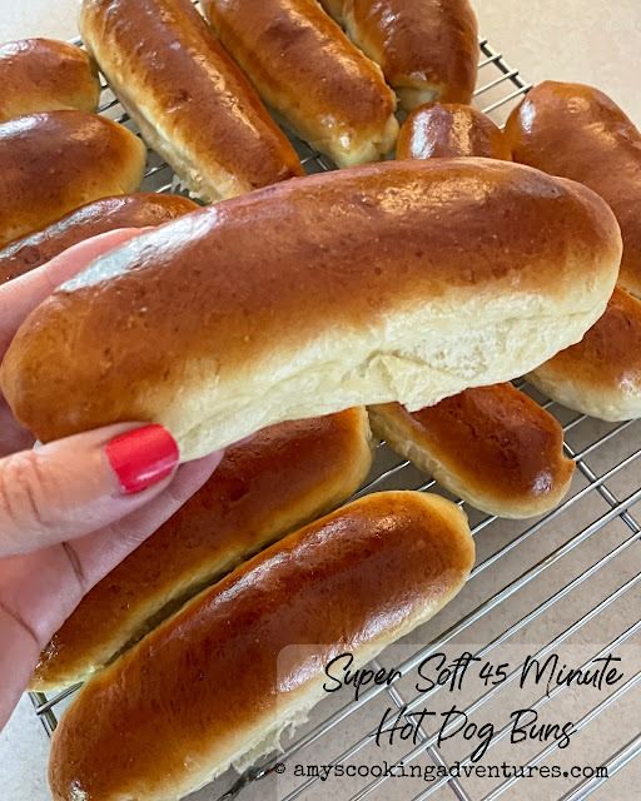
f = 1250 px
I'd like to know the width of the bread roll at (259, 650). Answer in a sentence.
It's about 44mm across.
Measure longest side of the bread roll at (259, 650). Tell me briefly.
Approximately 138mm.
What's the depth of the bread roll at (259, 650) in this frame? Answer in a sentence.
I'd estimate 346mm.
